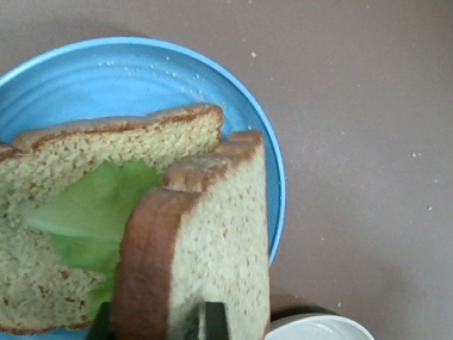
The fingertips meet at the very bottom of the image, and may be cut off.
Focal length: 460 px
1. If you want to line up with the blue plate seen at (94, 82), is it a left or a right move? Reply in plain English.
With the gripper as reference, the blue plate seen at (94, 82) sits to the left.
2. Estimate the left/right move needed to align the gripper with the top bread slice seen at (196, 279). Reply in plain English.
I need to move sideways to line up with the top bread slice seen at (196, 279), and the move is 1.2 centimeters right.
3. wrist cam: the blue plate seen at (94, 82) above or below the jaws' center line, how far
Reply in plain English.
Seen from the wrist camera, the blue plate seen at (94, 82) sits off the gripper axis vertically, at 9.2 centimeters up.
